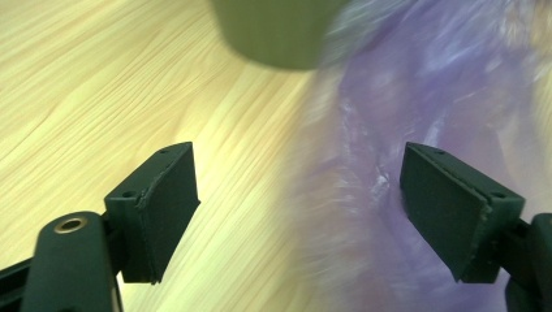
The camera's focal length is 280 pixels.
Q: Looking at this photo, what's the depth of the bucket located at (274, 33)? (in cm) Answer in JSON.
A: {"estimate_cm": 19.7}
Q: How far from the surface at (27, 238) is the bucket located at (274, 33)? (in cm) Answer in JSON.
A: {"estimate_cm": 19.9}
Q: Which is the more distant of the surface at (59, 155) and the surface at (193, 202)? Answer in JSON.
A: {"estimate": "surface at (59, 155)"}
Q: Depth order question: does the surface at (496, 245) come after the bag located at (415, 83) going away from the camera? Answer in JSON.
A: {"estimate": false}
